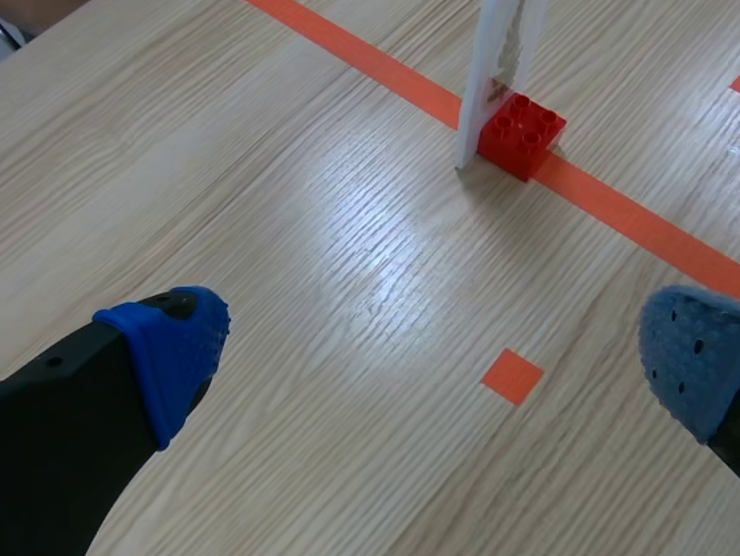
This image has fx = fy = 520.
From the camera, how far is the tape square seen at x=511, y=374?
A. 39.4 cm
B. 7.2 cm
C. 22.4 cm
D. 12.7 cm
C. 22.4 cm
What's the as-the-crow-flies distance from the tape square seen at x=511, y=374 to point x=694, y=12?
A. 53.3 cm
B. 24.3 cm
B. 24.3 cm
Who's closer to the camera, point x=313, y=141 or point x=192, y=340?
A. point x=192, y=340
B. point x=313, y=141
A. point x=192, y=340
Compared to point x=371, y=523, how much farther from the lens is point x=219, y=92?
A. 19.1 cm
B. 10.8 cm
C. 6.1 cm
B. 10.8 cm
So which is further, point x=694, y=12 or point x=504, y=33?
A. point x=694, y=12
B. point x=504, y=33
A. point x=694, y=12
